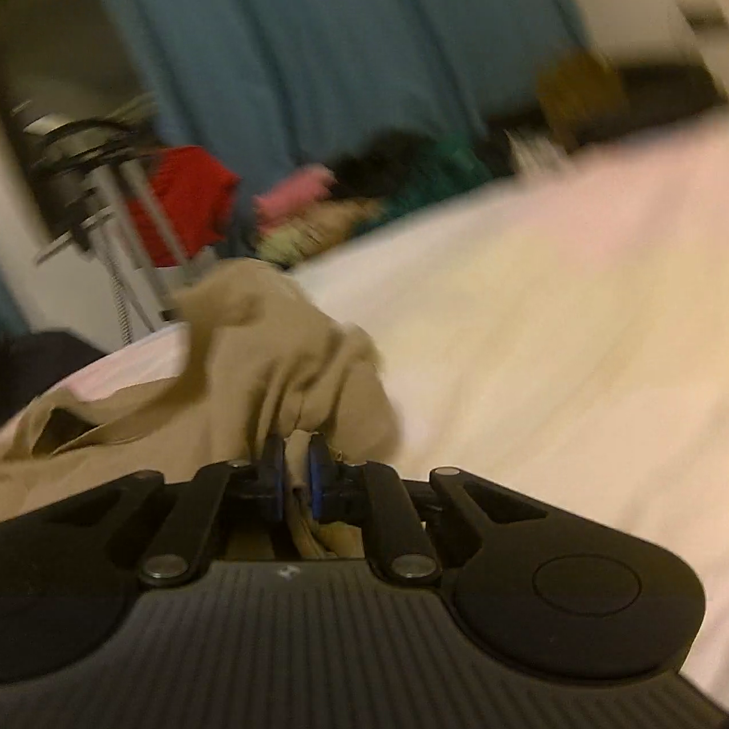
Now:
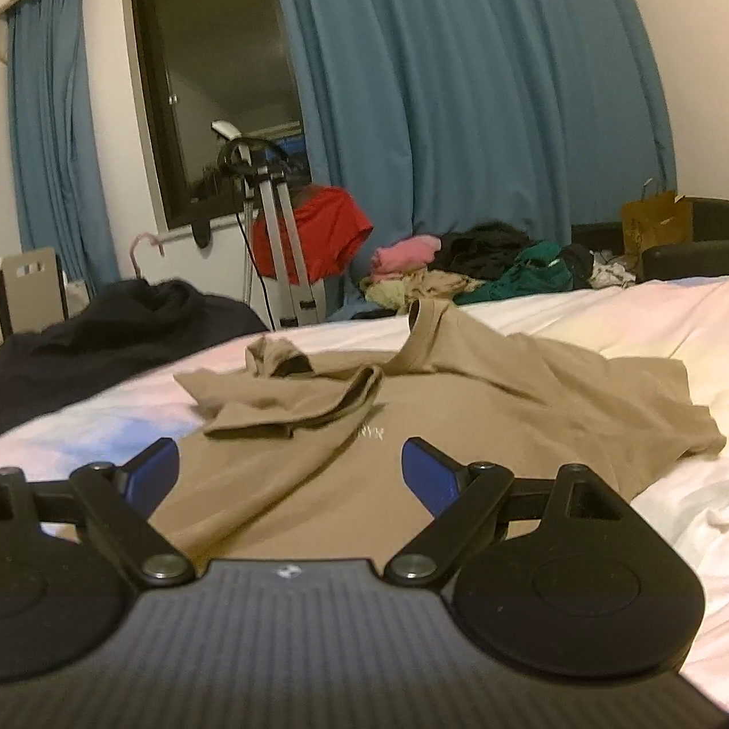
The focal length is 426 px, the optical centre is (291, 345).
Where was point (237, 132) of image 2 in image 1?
[60, 123]
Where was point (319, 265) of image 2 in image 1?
[195, 236]
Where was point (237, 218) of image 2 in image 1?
[108, 210]
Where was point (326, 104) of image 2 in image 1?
[166, 58]
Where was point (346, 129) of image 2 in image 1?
[194, 77]
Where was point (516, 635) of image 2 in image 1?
on the gripper
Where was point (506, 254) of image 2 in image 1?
[407, 162]
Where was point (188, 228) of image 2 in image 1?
[67, 234]
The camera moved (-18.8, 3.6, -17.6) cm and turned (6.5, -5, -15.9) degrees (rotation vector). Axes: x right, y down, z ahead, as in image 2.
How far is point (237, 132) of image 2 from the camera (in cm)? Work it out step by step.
In image 1: (60, 123)
Lens distortion: too large to triangulate
Estimated depth ≈ 115.4 cm
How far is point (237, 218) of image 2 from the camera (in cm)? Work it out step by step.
In image 1: (108, 210)
Lens distortion: too large to triangulate
Estimated depth ≈ 179.7 cm
